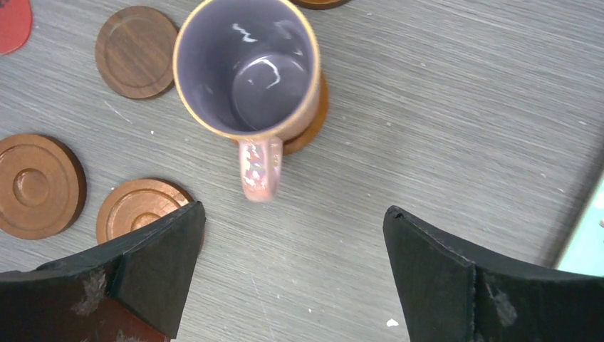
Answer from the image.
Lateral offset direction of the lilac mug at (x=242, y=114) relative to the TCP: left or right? left
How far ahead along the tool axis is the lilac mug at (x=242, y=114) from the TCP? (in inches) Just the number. 6.2
